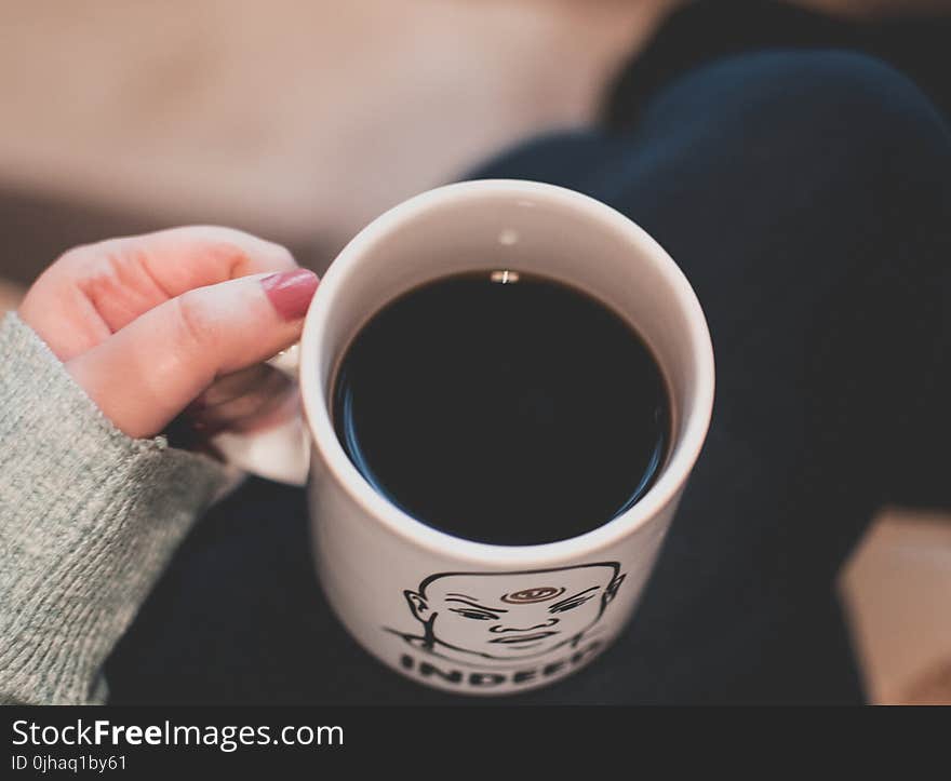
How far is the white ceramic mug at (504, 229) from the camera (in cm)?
29.7
